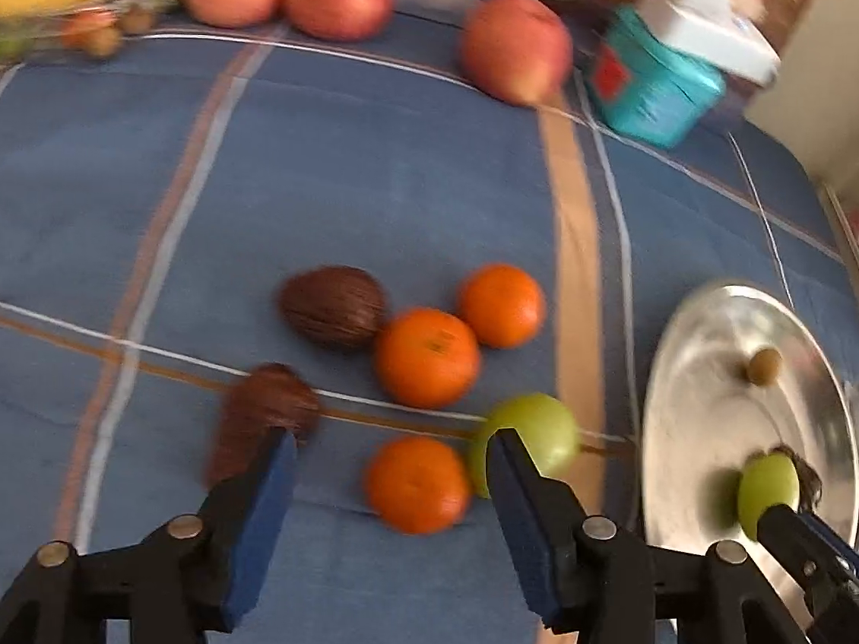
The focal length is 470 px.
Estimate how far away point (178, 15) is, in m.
0.27
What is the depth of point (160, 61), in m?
0.25
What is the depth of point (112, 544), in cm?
14.0
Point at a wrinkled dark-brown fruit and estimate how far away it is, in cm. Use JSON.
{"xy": [334, 305], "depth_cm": 17.2}
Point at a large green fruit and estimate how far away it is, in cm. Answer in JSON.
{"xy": [545, 425], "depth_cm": 16.0}
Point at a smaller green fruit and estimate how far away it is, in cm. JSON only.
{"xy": [768, 477], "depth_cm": 17.0}
